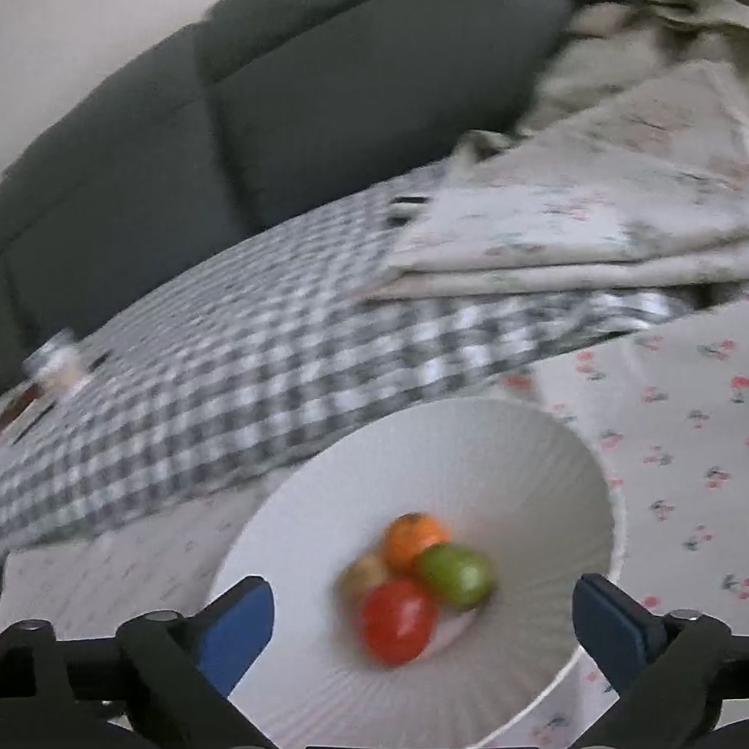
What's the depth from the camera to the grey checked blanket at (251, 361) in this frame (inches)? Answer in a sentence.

The grey checked blanket at (251, 361) is at a depth of 19in.

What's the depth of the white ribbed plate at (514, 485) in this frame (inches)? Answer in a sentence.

The white ribbed plate at (514, 485) is at a depth of 12in.

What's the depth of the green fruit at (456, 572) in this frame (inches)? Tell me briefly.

The green fruit at (456, 572) is at a depth of 10in.

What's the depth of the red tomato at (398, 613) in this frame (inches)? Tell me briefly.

The red tomato at (398, 613) is at a depth of 10in.

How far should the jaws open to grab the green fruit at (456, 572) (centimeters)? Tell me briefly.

For the green fruit at (456, 572), the width is 4cm.

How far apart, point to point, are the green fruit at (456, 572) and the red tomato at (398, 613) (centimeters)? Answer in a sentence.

The Euclidean distance from the green fruit at (456, 572) to the red tomato at (398, 613) measures 3cm.

